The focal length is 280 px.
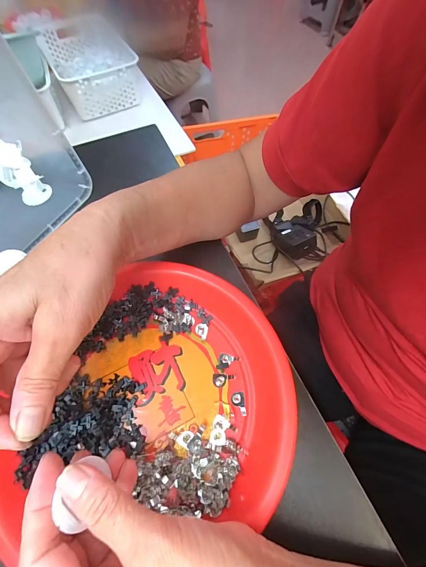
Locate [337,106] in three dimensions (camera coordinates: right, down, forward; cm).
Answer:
(9.1, -13.0, 20.6)

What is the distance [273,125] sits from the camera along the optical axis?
26.0 centimetres

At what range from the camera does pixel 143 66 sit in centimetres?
104.7

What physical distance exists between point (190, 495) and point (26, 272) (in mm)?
182

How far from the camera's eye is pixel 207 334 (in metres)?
0.26

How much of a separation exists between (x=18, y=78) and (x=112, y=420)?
29.8 centimetres

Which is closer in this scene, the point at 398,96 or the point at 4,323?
the point at 4,323

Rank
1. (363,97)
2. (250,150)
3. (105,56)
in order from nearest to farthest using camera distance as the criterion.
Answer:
(363,97) → (250,150) → (105,56)

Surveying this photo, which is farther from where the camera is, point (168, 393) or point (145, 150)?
point (145, 150)

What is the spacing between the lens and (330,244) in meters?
0.76

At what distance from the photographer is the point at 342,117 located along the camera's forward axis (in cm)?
20.7

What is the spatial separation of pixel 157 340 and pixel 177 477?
105 mm

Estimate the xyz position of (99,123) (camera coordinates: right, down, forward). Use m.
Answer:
(-0.324, -0.458, 0.805)

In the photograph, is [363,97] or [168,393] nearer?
[363,97]

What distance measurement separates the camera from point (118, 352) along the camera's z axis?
0.820 feet

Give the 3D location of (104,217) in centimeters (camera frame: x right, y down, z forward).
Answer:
(-6.6, -4.0, 17.2)

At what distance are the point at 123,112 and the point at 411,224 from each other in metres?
0.86

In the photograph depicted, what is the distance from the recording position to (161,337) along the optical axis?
253mm

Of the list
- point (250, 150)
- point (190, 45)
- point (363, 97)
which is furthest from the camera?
point (190, 45)

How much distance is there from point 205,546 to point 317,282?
36.9cm

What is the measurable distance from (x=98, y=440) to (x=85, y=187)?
26.5cm

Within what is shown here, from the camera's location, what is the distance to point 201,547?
12.8cm

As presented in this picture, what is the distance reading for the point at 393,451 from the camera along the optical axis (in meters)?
0.34
